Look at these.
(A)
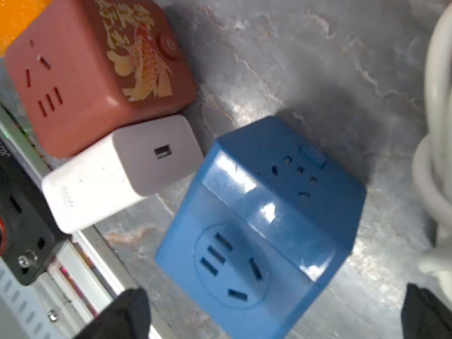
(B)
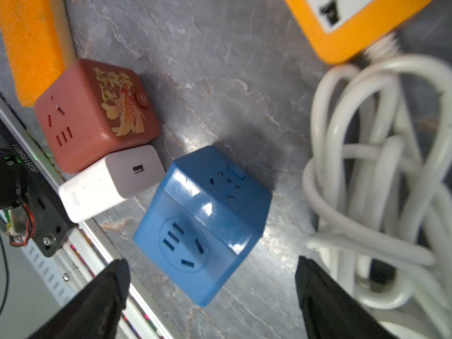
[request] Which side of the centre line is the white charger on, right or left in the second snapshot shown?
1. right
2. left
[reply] 2
